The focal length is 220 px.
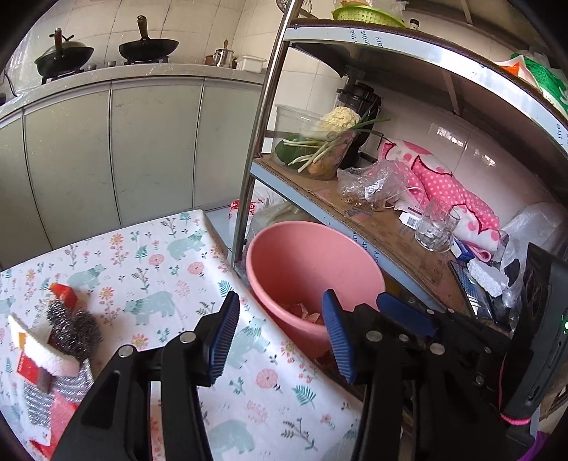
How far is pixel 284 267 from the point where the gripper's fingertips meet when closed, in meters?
0.299

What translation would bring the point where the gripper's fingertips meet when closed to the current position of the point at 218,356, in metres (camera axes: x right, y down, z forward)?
(-0.025, 0.011, -0.056)

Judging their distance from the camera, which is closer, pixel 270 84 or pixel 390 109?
pixel 270 84

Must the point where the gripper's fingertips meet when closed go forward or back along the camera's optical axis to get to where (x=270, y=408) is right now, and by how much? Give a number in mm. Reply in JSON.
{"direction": "forward", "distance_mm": 30}

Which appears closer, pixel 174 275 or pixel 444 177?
pixel 174 275

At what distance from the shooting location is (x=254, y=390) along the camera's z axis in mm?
173

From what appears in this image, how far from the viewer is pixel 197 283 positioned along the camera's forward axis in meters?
0.258

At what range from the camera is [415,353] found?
0.066m

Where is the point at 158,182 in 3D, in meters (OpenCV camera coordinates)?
(-0.556, -0.264, 0.842)

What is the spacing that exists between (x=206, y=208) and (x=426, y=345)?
1194 mm

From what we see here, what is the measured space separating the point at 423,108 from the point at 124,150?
1086mm

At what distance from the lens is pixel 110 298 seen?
0.198m

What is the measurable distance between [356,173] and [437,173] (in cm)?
25.5

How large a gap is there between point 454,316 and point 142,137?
99.7 cm

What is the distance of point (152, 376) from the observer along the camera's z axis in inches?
2.39

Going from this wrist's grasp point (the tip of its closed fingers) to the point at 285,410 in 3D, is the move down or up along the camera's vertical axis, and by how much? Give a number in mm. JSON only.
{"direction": "down", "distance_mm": 125}

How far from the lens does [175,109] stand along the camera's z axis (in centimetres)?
68.9

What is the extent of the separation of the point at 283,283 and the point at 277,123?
1.233ft

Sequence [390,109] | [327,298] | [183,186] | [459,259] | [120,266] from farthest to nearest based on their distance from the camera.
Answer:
[183,186] > [390,109] > [459,259] > [120,266] > [327,298]

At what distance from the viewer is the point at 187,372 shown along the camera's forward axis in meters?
0.058

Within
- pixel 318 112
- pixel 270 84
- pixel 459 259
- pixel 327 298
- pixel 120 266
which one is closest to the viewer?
pixel 327 298

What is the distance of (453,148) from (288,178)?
0.532 m

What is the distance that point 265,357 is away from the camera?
0.204 metres

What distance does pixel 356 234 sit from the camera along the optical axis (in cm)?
40.7

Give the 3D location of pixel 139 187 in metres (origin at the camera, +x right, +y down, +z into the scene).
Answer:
(-0.623, -0.234, 0.789)

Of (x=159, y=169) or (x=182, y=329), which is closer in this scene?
(x=182, y=329)

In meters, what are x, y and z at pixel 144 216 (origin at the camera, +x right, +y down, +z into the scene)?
(-0.655, -0.118, 0.890)
